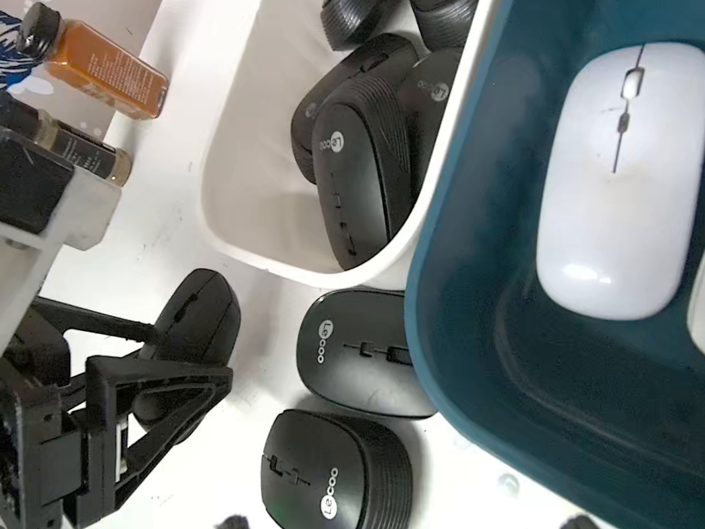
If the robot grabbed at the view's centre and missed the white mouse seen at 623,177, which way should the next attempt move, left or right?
Right.
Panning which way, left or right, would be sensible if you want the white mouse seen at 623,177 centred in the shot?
Right.
